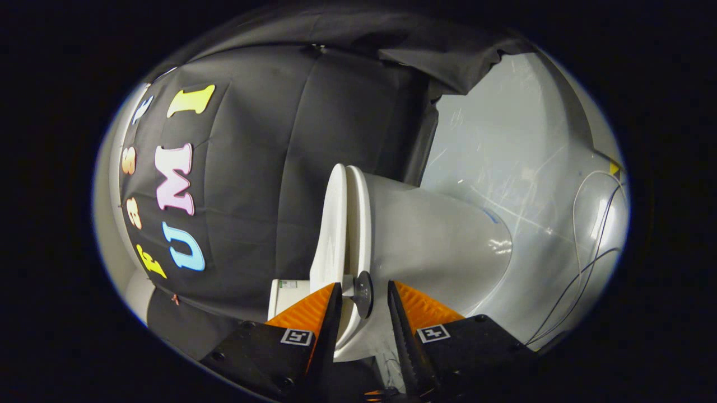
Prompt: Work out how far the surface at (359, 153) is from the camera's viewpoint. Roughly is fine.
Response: 26 in

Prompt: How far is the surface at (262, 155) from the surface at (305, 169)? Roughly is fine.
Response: 7 in

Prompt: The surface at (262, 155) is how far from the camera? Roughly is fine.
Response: 22 in

